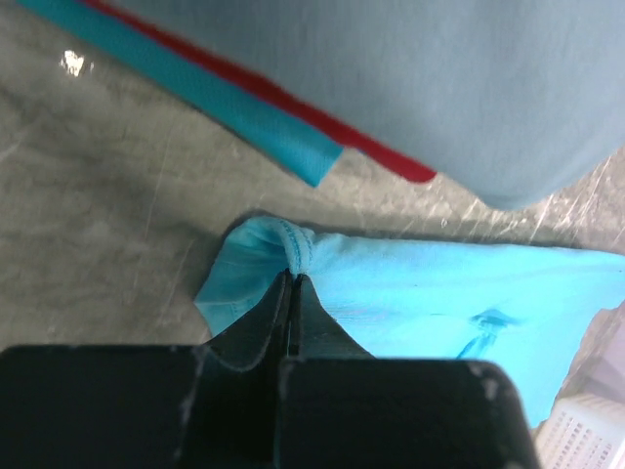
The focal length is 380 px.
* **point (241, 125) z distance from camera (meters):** 0.136
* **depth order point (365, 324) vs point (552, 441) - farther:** point (552, 441)
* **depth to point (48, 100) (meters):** 0.111
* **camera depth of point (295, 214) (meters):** 0.180
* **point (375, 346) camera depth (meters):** 0.235
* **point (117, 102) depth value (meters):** 0.122
